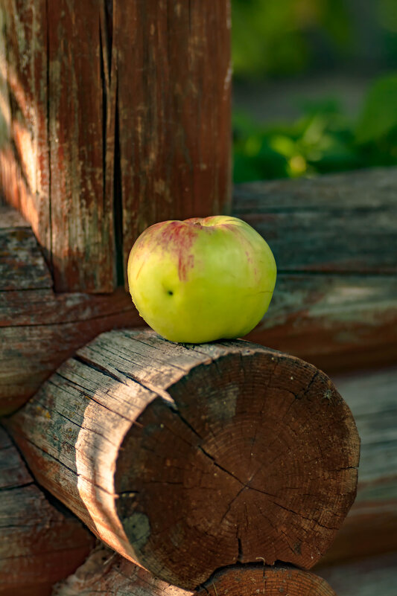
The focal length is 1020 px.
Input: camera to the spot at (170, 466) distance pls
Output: Estimated at 525 millimetres.
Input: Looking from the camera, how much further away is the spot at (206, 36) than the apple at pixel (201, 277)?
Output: About 114 millimetres further away.
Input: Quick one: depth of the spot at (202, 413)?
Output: Around 529 millimetres.
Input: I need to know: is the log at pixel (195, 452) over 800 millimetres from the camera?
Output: Nope.
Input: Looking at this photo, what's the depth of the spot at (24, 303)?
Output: Somewhere near 644 millimetres.
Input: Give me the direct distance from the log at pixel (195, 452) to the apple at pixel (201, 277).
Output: roughly 93 millimetres
